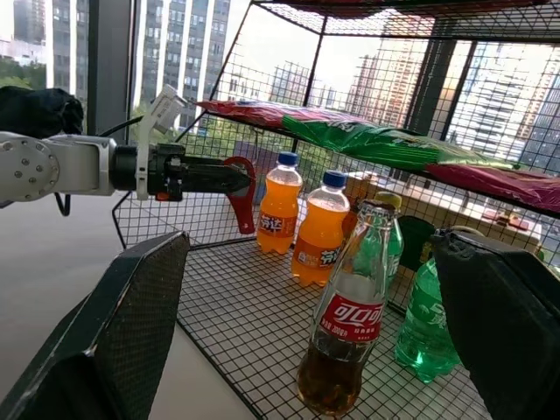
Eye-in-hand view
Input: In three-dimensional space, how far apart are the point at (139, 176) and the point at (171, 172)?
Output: 3.1 cm.
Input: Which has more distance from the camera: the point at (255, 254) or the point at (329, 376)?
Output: The point at (255, 254).
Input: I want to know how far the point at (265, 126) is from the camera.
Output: 35.2 cm.
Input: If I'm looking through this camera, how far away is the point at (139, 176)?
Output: 34.9 cm.
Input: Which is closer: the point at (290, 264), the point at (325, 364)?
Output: The point at (325, 364).
